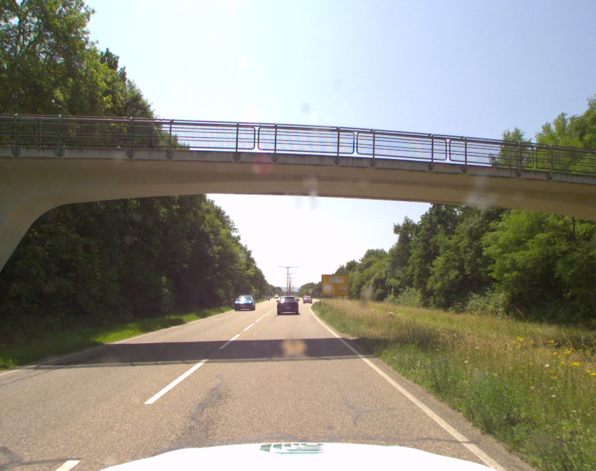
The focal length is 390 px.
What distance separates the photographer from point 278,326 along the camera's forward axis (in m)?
19.1

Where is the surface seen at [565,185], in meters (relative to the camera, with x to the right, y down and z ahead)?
(9.91, -1.72, 15.31)

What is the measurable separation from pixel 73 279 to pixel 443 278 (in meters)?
33.1

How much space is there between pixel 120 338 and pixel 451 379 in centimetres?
1208

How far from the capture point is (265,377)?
706 cm

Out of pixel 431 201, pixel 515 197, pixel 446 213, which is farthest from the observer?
pixel 446 213

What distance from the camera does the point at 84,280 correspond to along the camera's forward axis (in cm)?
1973

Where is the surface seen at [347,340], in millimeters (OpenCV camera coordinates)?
(1639, 3488, 12811)

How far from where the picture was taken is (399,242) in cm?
7195

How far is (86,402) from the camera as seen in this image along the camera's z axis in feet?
17.2

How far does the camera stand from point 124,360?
903 cm

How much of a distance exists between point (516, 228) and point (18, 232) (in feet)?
91.2

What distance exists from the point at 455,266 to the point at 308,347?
107ft

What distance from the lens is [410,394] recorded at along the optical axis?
5.69 metres

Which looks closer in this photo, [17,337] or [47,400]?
[47,400]

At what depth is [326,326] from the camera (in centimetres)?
1891

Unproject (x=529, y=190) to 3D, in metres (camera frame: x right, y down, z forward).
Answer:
(8.86, -1.61, 15.80)

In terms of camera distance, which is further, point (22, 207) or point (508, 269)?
point (508, 269)

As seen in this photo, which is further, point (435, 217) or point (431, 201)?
point (435, 217)

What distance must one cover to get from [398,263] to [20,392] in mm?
70364

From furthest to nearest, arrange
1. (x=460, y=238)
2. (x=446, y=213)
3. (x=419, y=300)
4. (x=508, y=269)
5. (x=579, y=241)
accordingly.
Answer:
(x=419, y=300) → (x=446, y=213) → (x=460, y=238) → (x=508, y=269) → (x=579, y=241)

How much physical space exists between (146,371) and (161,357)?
1.98 metres

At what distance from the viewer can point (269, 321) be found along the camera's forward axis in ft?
75.5
